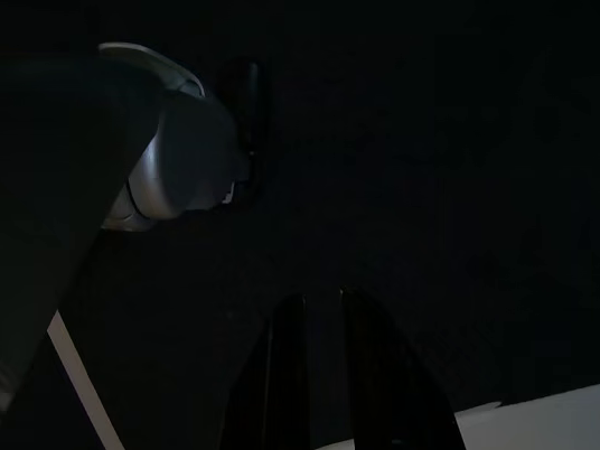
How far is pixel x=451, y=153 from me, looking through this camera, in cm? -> 61.8
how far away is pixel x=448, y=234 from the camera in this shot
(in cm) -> 64.3
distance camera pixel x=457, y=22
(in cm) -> 57.9
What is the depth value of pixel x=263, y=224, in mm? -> 653
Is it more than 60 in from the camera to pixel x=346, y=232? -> no
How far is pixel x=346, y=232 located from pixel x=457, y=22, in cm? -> 30.5
